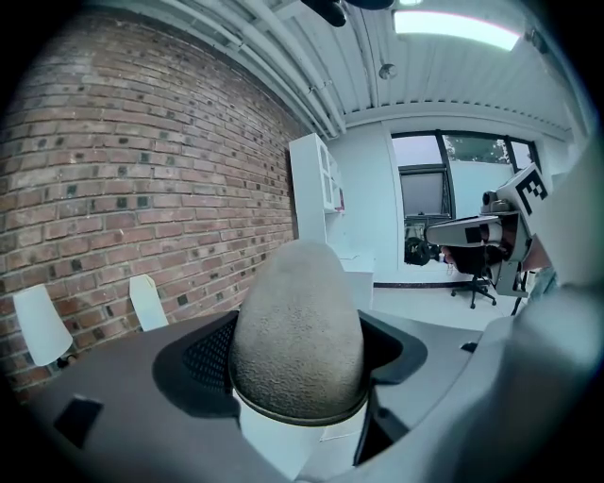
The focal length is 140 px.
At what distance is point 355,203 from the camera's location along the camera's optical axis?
210.4 cm

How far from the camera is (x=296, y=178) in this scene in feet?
3.766

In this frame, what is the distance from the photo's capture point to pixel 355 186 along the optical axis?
6.782 ft

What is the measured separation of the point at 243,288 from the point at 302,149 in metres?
1.148

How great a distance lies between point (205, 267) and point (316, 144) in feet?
3.803

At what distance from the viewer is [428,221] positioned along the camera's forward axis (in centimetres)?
190.1

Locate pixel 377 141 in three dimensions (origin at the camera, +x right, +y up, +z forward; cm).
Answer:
(123.6, 160.3, 181.8)

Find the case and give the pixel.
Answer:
(296, 324)

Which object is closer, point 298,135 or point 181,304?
point 181,304

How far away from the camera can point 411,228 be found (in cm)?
203.8

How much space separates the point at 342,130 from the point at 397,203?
1378mm

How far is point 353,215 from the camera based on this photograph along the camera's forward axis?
2.143 meters

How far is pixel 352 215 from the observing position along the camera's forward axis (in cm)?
214.6

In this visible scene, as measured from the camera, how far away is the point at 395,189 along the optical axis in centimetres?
183.9

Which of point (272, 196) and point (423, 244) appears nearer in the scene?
point (272, 196)

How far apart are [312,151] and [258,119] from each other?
1.636 feet

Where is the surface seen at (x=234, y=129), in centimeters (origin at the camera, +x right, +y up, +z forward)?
(-39.9, 68.4, 69.0)

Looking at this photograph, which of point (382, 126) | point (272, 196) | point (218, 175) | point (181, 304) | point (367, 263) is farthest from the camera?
point (382, 126)
